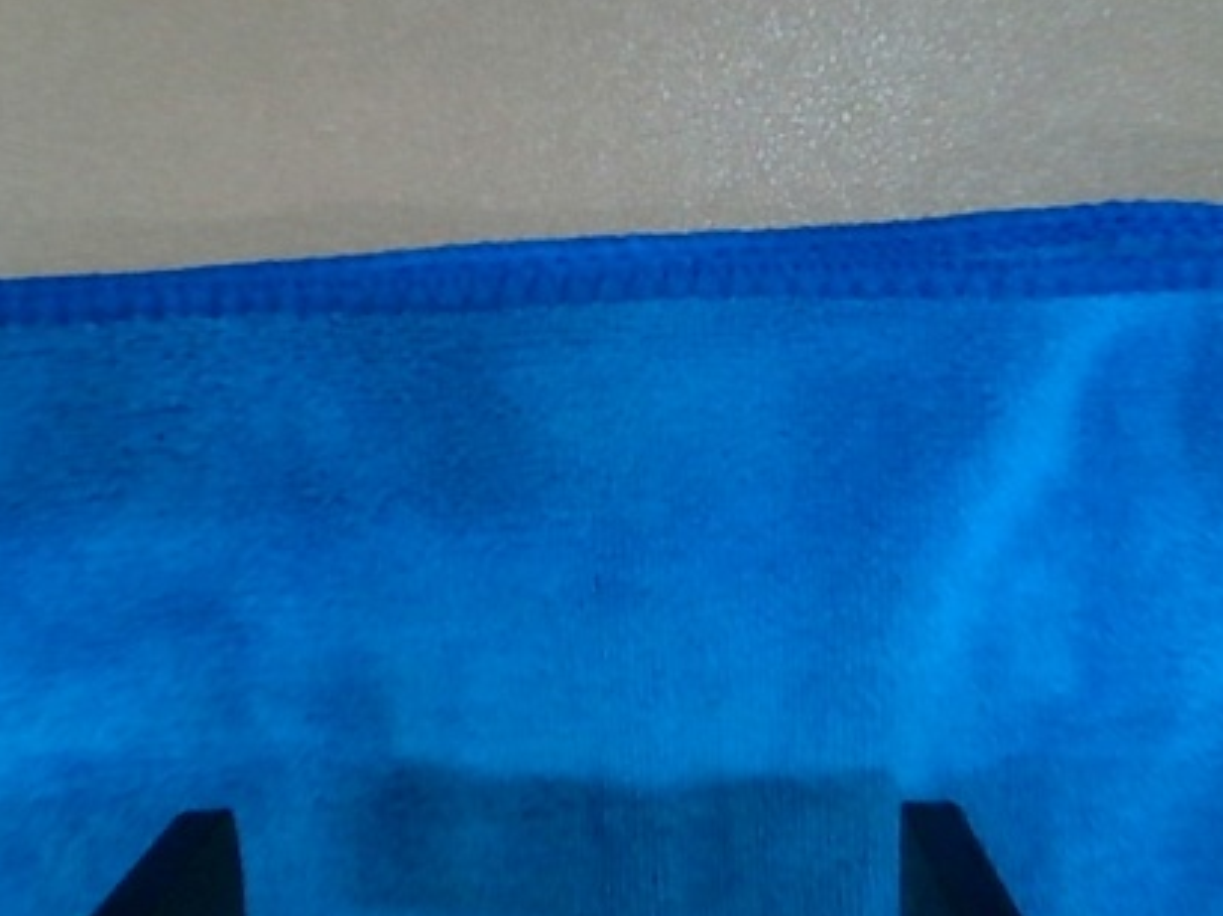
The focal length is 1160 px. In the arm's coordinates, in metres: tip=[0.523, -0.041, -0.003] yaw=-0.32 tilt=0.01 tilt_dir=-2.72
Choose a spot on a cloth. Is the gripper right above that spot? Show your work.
Cloth: pixel (641, 498)
Where the gripper would land: (571, 831)
Gap right in the picture ≈ 0.011 m
Gap up in the picture ≈ 0.050 m
Picture right, in the arm's axes = (cos(yaw), sin(yaw)) = (cos(-0.32), sin(-0.32)) = (0.949, -0.315)
Picture up, in the arm's axes = (-sin(yaw), cos(yaw)) = (0.315, 0.949)
Move = gap right · picture right + gap up · picture up = 0.011 · (0.949, -0.315) + 0.050 · (0.315, 0.949) = (0.026, 0.044) m
New position = tip + move = (0.523, -0.041) + (0.026, 0.044) = (0.549, 0.003) m
Length of the move = √(0.026² + 0.044²) = 0.051 m
Lined up (within 0.02 m)? 0.051 ≥ 0.02, so no
